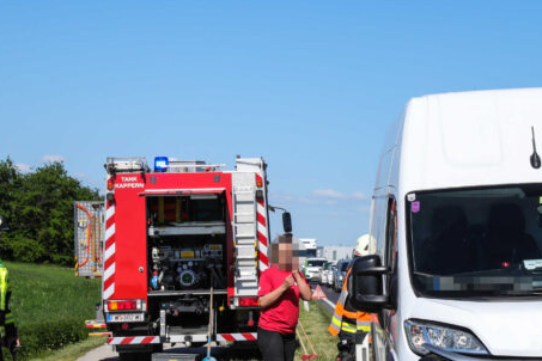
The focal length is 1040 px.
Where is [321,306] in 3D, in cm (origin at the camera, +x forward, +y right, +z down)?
(4174, 203, 511)

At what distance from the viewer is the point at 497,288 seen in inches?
257

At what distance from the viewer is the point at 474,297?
21.4ft

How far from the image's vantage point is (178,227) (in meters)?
17.9

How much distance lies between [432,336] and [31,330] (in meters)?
14.2

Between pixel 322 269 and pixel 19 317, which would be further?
pixel 322 269

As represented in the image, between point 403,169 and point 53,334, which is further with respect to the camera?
point 53,334

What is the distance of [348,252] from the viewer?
237ft

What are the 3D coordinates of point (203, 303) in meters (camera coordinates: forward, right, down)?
(17.97, -1.13, 2.11)

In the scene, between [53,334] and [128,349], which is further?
[53,334]

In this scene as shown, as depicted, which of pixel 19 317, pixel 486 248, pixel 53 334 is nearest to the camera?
pixel 486 248

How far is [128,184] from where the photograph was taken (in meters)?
17.7

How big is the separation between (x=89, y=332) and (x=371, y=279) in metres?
15.6

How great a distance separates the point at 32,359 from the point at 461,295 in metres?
12.9

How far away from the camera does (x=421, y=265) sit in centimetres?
694

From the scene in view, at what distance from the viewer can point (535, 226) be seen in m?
6.98

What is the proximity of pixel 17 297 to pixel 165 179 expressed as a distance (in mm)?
21207

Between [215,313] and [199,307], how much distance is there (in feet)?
0.99

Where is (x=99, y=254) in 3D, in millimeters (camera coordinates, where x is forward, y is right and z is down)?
(20387, -3248, 1426)

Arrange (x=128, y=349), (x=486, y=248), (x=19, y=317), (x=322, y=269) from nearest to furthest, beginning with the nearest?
(x=486, y=248), (x=128, y=349), (x=19, y=317), (x=322, y=269)

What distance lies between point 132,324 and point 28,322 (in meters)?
6.07

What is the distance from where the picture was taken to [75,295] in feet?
136

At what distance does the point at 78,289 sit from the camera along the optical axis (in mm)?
47398
